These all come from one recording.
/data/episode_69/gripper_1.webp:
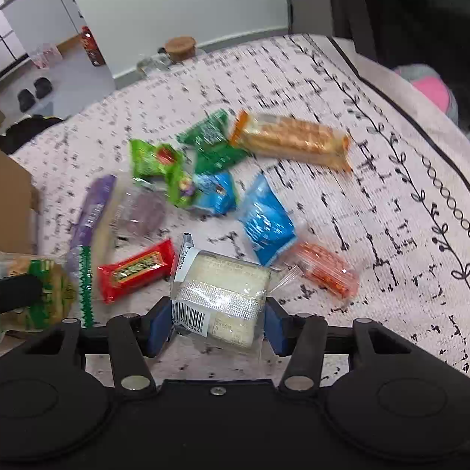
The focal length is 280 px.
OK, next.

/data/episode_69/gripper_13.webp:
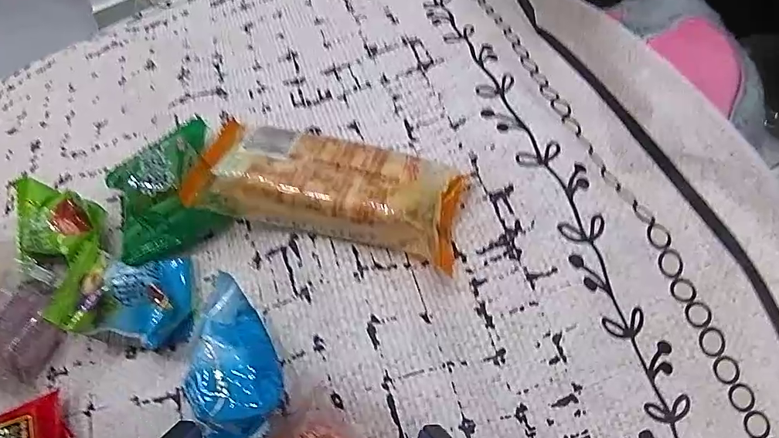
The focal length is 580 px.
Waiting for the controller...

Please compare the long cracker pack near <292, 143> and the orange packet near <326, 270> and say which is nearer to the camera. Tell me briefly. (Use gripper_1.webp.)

the orange packet

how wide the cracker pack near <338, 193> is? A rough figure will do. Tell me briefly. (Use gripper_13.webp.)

Probably around 4 centimeters.

